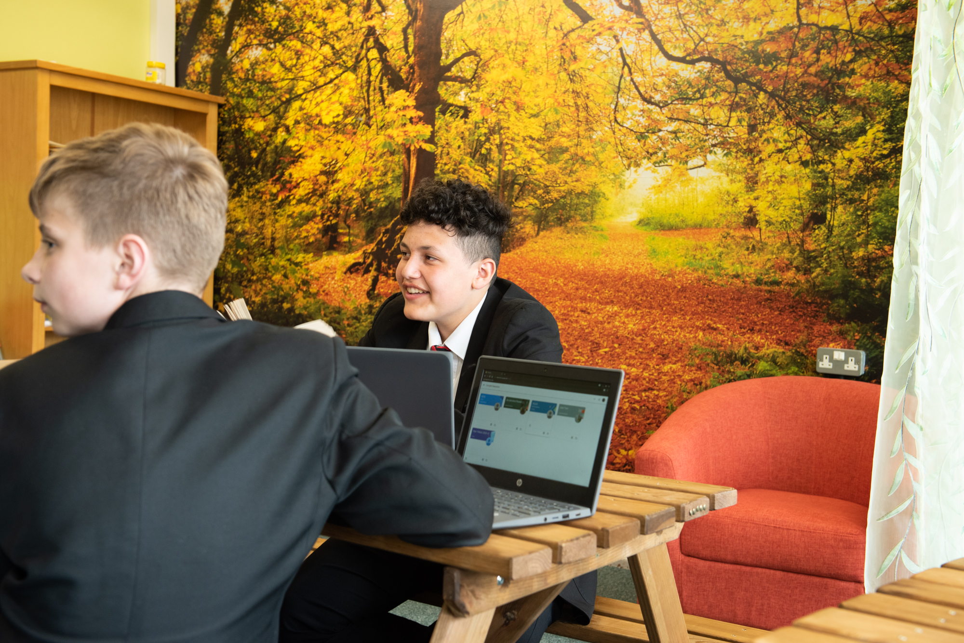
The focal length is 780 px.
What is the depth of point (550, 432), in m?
1.351
